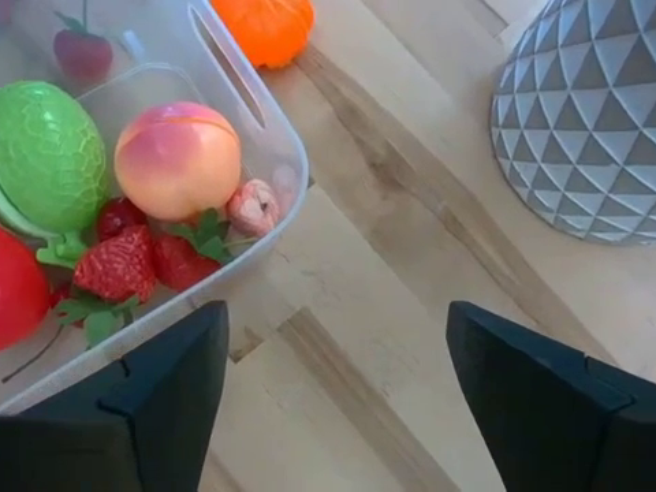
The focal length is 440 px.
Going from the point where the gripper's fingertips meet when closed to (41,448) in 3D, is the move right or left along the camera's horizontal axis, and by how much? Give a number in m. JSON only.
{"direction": "left", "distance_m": 0.032}

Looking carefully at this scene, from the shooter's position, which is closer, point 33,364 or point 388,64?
point 33,364

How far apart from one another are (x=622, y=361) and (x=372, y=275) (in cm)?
13.2

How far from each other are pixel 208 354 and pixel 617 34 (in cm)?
15.6

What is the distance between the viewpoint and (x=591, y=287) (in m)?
0.23

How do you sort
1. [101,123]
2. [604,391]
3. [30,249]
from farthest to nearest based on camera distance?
[101,123] → [30,249] → [604,391]

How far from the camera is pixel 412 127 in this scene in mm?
239

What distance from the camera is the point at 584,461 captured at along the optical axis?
0.217 feet

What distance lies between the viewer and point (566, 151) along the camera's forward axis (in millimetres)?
185

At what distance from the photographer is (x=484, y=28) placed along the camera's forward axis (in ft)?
0.83

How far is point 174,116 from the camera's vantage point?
179 millimetres

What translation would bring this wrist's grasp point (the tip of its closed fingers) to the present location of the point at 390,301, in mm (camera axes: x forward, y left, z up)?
(112, -25, -9)

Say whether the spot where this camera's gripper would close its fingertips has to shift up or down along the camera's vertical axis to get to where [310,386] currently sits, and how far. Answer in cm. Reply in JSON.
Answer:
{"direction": "down", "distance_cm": 4.8}

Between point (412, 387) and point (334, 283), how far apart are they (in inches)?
2.44

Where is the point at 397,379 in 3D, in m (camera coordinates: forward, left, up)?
(0.215, -0.033, -0.064)

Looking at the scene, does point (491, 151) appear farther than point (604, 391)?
Yes

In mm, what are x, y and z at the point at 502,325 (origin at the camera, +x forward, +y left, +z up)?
(92, -35, -16)

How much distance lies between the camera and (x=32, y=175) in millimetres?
171

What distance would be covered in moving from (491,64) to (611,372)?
219 millimetres

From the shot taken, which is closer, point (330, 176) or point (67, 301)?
point (67, 301)

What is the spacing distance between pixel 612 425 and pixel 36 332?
22.6cm

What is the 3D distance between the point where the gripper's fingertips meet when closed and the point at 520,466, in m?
0.05

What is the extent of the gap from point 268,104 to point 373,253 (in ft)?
0.33

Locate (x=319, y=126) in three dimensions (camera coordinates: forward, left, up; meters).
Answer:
(0.234, 0.005, 0.063)

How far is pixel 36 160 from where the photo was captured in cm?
17.2

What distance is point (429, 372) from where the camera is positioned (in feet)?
0.71

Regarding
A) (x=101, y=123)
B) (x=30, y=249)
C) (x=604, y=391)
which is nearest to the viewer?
(x=604, y=391)
